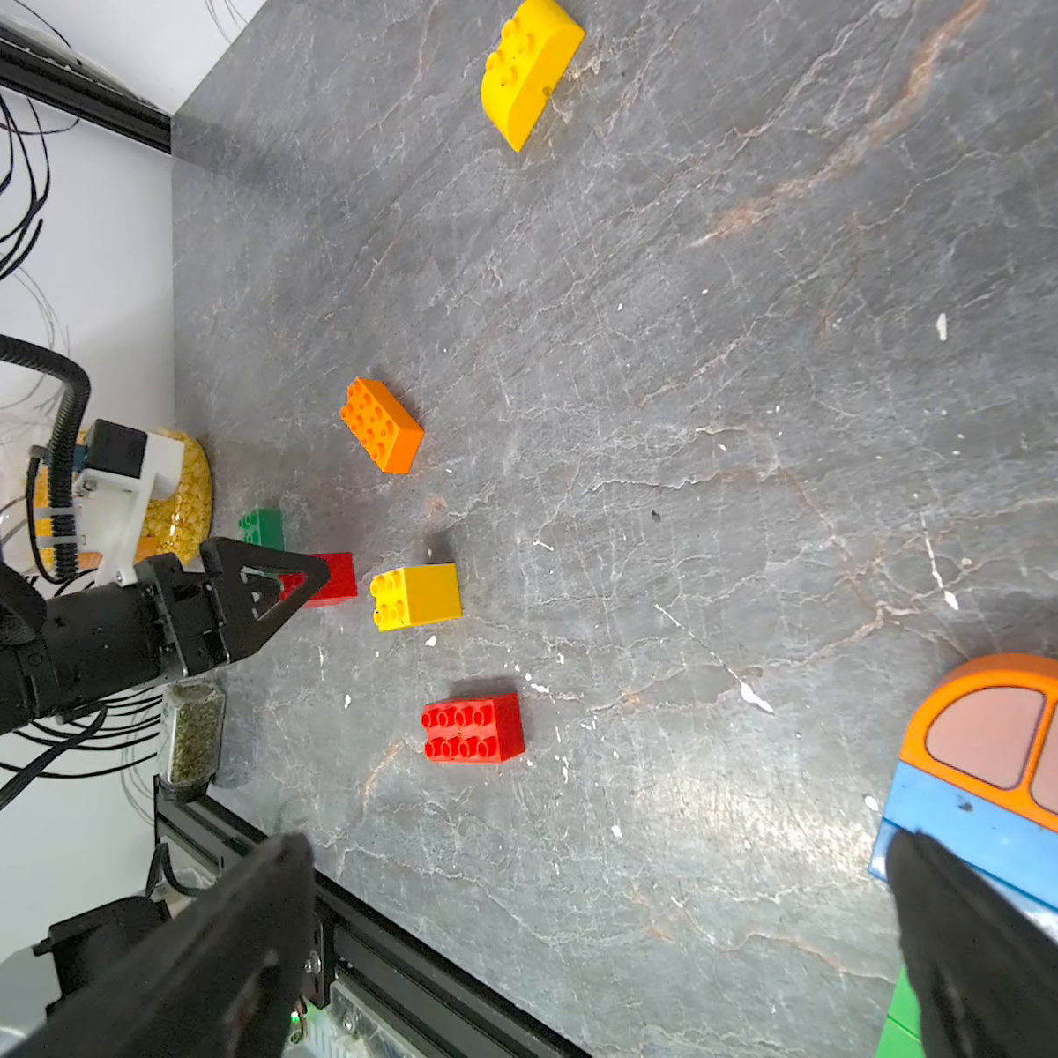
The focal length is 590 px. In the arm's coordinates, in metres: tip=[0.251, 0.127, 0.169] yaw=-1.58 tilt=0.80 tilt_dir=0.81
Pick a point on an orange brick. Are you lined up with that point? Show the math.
Orange brick: pixel (386, 431)
Where the gripper would land if lowered straight down: (862, 692)
Gap right in the picture ≈ -0.282 m
Gap up in the picture ≈ 0.121 m
Picture right, in the arm's axes = (cos(yaw), sin(yaw)) = (cos(-1.58), sin(-1.58)) = (-0.009, -1.000)
Picture up, in the arm's axes = (-sin(yaw), cos(yaw)) = (1.000, -0.009)
Move = gap right × picture right + gap up × picture up = -0.282 × (-0.009, -1.000) + 0.121 × (1.000, -0.009) = (0.124, 0.281) m
New position = tip + move = (0.251, 0.127) + (0.124, 0.281) = (0.375, 0.408) m
Distance to move = √(0.124² + 0.281²) = 0.307 m
Lined up (within 0.02 m)? 0.307 ≥ 0.02, so no
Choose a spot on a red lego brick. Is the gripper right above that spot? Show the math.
Red lego brick: pixel (474, 733)
Where the gripper would land if lowered straight down: (862, 692)
Gap right in the picture ≈ -0.203 m
Gap up in the picture ≈ -0.046 m
Picture right, in the arm's axes = (cos(yaw), sin(yaw)) = (cos(-1.58), sin(-1.58)) = (-0.009, -1.000)
Picture up, in the arm's axes = (-sin(yaw), cos(yaw)) = (1.000, -0.009)
Move = gap right × picture right + gap up × picture up = -0.203 × (-0.009, -1.000) + (-0.046) × (1.000, -0.009) = (-0.044, 0.203) m
New position = tip + move = (0.251, 0.127) + (-0.044, 0.203) = (0.207, 0.330) m
Distance to move = √((-0.044)² + 0.203²) = 0.208 m
Lined up (within 0.02 m)? 0.208 ≥ 0.02, so no
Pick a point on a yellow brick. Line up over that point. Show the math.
Yellow brick: pixel (416, 592)
Where the gripper would land if lowered straight down: (862, 692)
Gap right in the picture ≈ -0.241 m
Gap up in the picture ≈ 0.027 m
Picture right, in the arm's axes = (cos(yaw), sin(yaw)) = (cos(-1.58), sin(-1.58)) = (-0.009, -1.000)
Picture up, in the arm's axes = (-sin(yaw), cos(yaw)) = (1.000, -0.009)
Move = gap right × picture right + gap up × picture up = -0.241 × (-0.009, -1.000) + 0.027 × (1.000, -0.009) = (0.029, 0.241) m
New position = tip + move = (0.251, 0.127) + (0.029, 0.241) = (0.280, 0.368) m
Distance to move = √(0.029² + 0.241²) = 0.243 m
Already lined up (within 0.02 m)? 0.243 ≥ 0.02, so no
